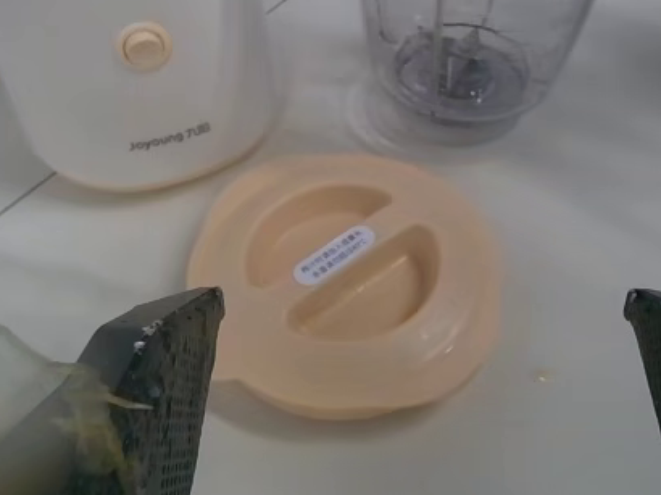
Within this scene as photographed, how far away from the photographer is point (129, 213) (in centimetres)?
31.7

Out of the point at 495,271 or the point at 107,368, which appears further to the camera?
the point at 495,271

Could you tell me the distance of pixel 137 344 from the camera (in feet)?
0.23

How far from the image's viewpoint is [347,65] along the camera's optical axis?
386 mm

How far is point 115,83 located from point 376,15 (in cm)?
12.6

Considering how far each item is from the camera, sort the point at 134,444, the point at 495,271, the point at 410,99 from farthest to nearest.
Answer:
the point at 410,99, the point at 495,271, the point at 134,444

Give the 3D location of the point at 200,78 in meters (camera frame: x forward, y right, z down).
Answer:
(0.285, -0.057, -0.075)

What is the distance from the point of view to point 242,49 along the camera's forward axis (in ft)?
0.98

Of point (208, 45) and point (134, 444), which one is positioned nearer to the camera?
point (134, 444)

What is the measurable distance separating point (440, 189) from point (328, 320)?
0.08 metres

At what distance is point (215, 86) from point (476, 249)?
13.8 cm

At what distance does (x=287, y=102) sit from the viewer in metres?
0.37

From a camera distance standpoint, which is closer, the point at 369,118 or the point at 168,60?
the point at 168,60

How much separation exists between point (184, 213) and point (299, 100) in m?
0.10

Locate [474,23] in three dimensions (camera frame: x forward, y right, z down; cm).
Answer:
(26.8, 6.1, -9.5)

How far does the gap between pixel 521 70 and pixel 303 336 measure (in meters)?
0.16

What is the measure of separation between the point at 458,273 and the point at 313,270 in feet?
0.20

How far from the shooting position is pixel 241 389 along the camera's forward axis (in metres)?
0.25

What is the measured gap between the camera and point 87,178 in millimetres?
306

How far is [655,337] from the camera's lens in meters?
0.09

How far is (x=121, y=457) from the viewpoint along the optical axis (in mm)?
62

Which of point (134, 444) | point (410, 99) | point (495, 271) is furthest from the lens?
point (410, 99)

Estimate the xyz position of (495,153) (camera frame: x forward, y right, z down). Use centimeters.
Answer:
(33.4, 8.8, -5.0)
